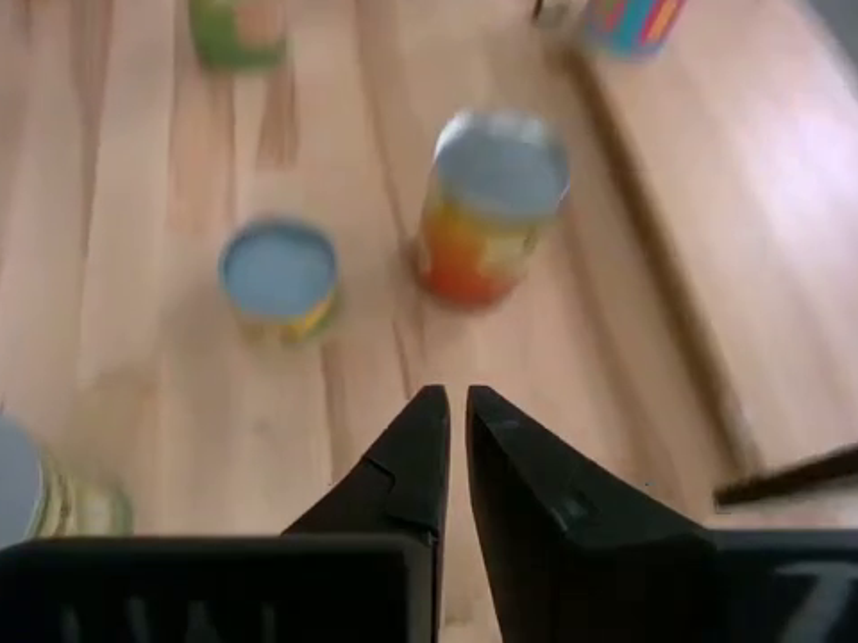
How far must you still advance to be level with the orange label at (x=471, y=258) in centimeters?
Around 19.3 cm to go.
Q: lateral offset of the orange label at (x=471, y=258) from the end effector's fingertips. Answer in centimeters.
1.9 cm to the right to line up with the orange label at (x=471, y=258).
